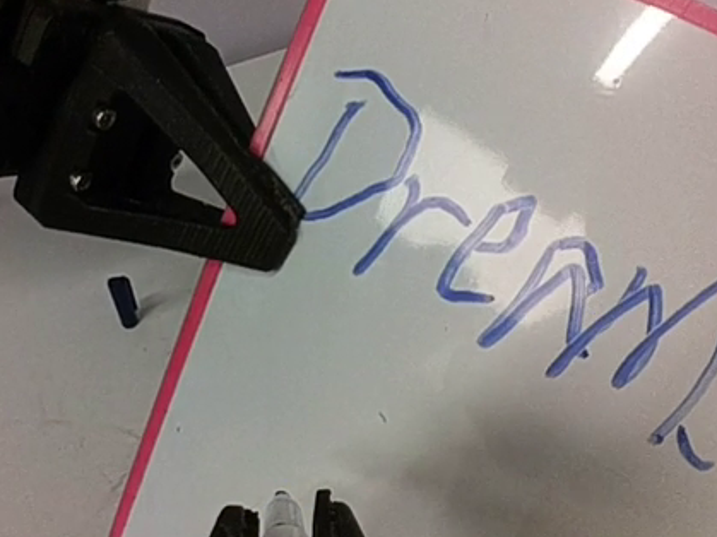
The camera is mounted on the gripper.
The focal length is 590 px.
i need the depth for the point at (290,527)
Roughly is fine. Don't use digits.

Nine centimetres

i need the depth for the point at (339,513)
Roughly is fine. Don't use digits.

Nine centimetres

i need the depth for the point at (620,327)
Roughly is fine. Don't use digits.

Thirteen centimetres

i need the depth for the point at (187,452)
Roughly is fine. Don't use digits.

Eighteen centimetres

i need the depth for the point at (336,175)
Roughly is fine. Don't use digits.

Fifteen centimetres

